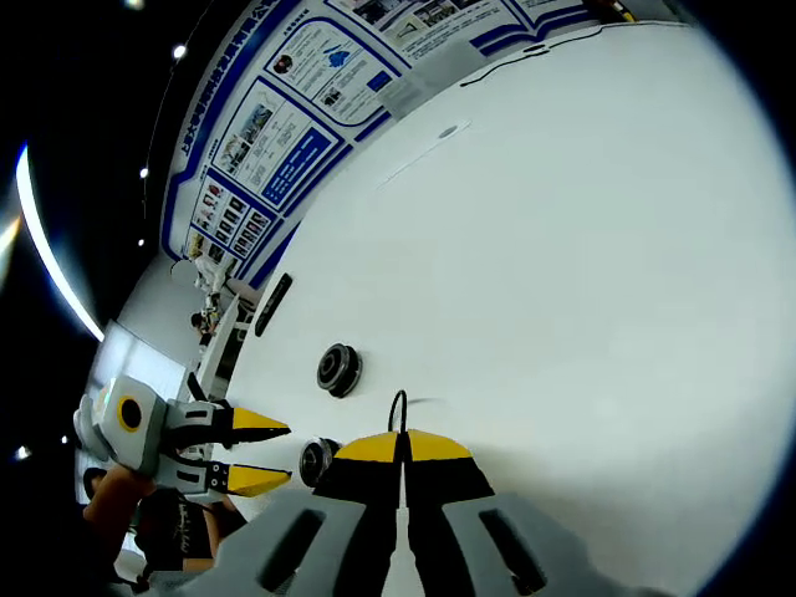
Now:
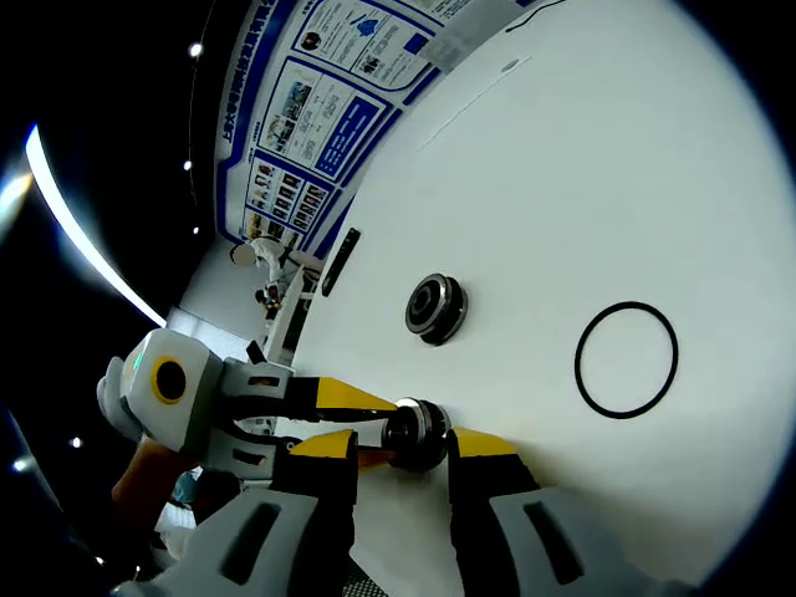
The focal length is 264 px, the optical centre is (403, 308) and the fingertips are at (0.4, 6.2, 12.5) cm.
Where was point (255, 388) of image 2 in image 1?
[190, 420]
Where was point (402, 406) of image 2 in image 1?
[312, 442]
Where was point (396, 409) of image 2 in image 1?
[307, 444]
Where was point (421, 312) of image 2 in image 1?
[327, 373]
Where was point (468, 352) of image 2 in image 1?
[358, 405]
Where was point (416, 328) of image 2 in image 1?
[323, 385]
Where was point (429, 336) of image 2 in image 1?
[332, 391]
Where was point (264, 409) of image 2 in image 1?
[198, 438]
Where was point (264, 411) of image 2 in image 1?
[198, 439]
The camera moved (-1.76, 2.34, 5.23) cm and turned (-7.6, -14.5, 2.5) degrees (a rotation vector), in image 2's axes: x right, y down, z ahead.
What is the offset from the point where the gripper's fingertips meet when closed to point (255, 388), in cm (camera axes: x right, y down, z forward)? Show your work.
In image 1: (190, 420)
Lens distortion: too large to triangulate
Depth ≈ 14.5 cm
Right of the camera ≈ -9.5 cm
Down from the camera ≈ 5.2 cm
From the fingertips = (right, down, depth) − fingertips = (-9.5, 5.2, 14.5) − (0.4, 6.2, 12.5) = (-9.9, -1.0, 2.0) cm
Between the fingers? no
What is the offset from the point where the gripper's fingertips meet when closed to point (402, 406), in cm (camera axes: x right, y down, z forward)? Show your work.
In image 1: (312, 442)
Lens distortion: too large to triangulate
Depth ≈ 13.8 cm
Right of the camera ≈ -0.1 cm
Down from the camera ≈ 5.4 cm
From the fingertips = (right, down, depth) − fingertips = (-0.1, 5.4, 13.8) − (0.4, 6.2, 12.5) = (-0.5, -0.8, 1.3) cm
Between the fingers? maybe
